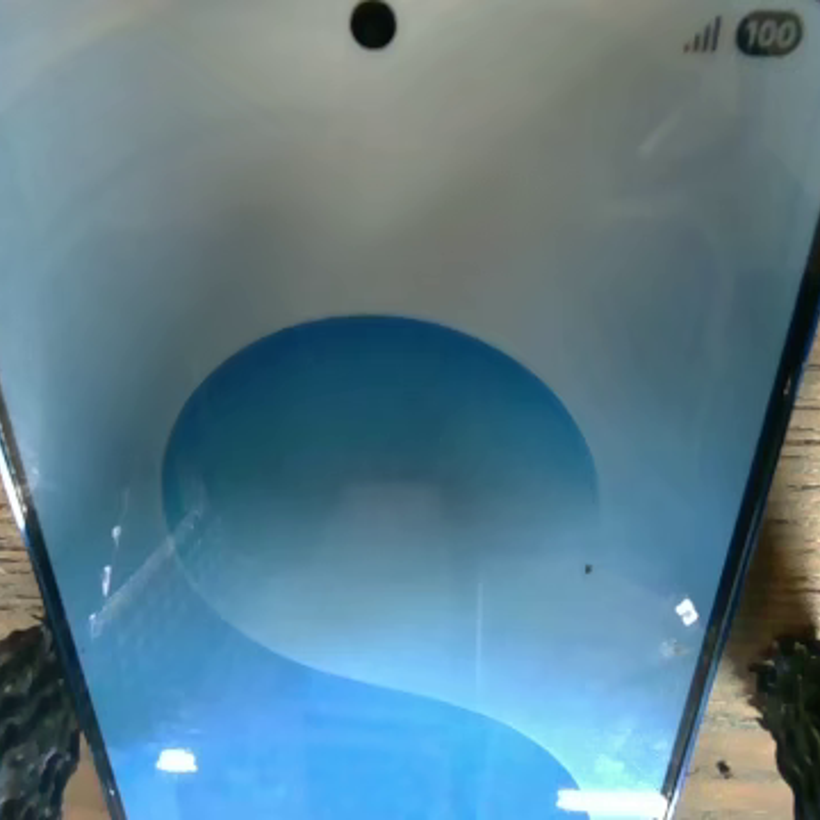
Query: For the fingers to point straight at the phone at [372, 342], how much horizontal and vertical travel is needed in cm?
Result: 0.5 centimeters left and 4.8 centimeters up
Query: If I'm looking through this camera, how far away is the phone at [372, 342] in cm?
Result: 6.7 centimeters
